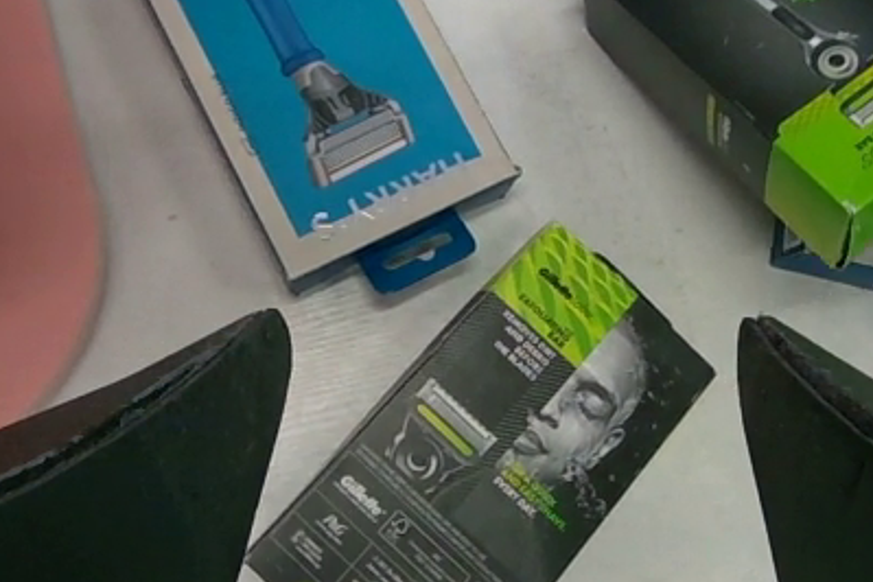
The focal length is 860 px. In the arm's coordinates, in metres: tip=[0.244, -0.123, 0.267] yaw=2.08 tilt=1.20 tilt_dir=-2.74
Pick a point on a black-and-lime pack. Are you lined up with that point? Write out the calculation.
Black-and-lime pack: pixel (440, 526)
Where the gripper would land if lowered straight down: (403, 423)
Gap right in the picture ≈ 0.017 m
Gap up in the picture ≈ -0.038 m
Picture right, in the arm's axes = (cos(yaw), sin(yaw)) = (cos(2.08), sin(2.08)) = (-0.487, 0.873)
Picture up, in the arm's axes = (-sin(yaw), cos(yaw)) = (-0.873, -0.487)
Move = gap right × picture right + gap up × picture up = 0.017 × (-0.487, 0.873) + (-0.038) × (-0.873, -0.487) = (0.025, 0.033) m
New position = tip + move = (0.244, -0.123) + (0.025, 0.033) = (0.269, -0.090) m
Distance to move = √(0.025² + 0.033²) = 0.041 m
Lined up (within 0.02 m)? 0.041 ≥ 0.02, so no
